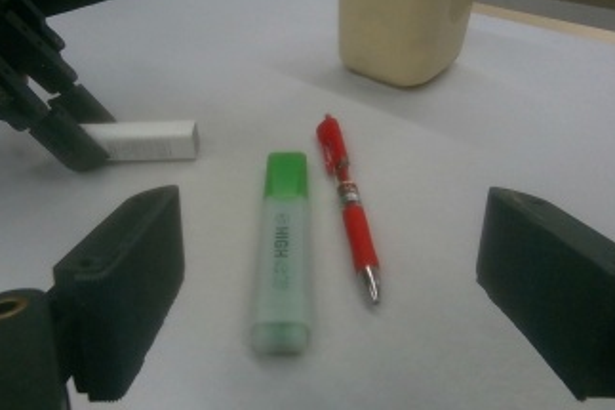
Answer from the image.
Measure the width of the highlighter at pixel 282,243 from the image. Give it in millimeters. Around 25 millimeters, I'd say.
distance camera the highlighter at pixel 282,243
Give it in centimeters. 19.4 centimeters.
